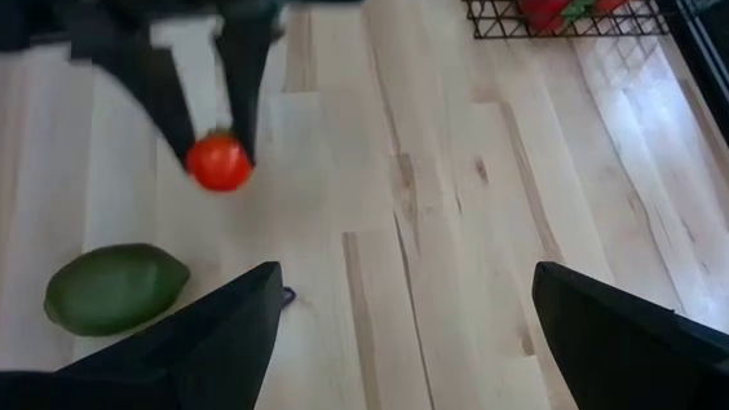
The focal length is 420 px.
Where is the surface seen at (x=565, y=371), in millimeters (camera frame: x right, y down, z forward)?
(45, 37, 91)

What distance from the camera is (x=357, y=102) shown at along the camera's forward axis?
368 mm

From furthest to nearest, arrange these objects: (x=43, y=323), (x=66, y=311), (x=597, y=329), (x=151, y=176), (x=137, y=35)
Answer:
1. (x=151, y=176)
2. (x=43, y=323)
3. (x=66, y=311)
4. (x=137, y=35)
5. (x=597, y=329)

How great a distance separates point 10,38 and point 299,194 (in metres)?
0.185

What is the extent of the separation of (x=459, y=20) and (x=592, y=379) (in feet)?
1.345

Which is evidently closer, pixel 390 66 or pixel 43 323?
pixel 43 323

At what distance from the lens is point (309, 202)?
327 millimetres

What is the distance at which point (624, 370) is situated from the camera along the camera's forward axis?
0.237ft

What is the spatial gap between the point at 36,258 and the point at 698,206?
0.539 m

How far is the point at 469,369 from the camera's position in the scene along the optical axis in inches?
11.62

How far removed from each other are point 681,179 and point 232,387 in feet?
1.492

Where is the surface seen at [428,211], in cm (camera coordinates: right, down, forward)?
(5.2, 0.5, 33.8)

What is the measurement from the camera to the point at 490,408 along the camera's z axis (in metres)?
0.287

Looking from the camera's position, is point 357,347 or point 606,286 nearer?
point 606,286

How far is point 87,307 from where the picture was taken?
236 mm

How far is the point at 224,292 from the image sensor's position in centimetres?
8.6

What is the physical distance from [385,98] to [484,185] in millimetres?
114

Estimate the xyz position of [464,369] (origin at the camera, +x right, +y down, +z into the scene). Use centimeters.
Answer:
(7.1, 11.7, 29.5)

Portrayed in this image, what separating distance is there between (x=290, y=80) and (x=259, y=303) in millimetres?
308

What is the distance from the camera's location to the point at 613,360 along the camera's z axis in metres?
0.075

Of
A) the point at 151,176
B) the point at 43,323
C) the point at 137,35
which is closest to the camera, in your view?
the point at 137,35

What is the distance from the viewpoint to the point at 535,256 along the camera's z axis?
1.102 feet

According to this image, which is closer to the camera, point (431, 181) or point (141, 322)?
point (141, 322)
